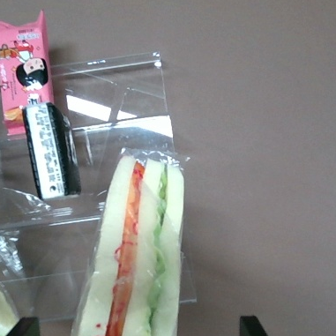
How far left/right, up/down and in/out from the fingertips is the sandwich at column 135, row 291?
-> Left 6 mm, up 3 mm and forward 26 mm.
